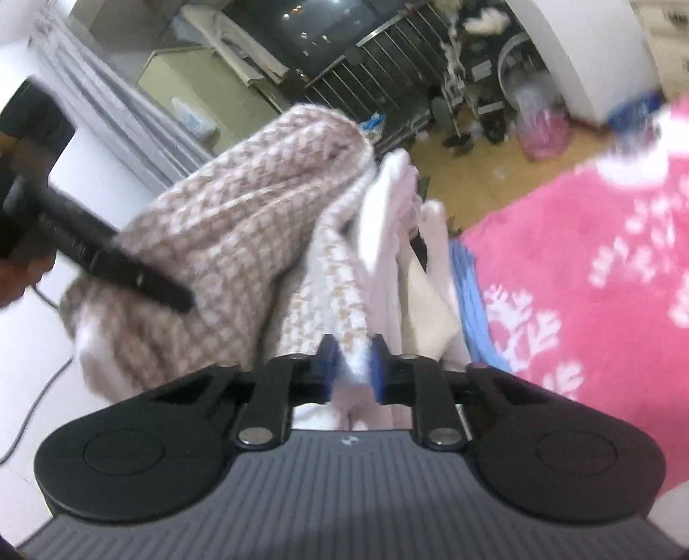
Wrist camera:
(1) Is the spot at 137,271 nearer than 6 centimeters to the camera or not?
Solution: no
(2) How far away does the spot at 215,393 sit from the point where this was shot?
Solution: 7.1 centimeters
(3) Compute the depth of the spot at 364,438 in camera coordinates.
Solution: 5.9 centimeters
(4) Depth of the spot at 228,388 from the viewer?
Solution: 7.5 centimeters
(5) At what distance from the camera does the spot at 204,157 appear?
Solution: 135.5 centimeters
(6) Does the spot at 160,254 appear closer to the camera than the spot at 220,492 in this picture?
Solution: no
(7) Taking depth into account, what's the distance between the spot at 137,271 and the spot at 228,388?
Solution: 10.1 centimeters
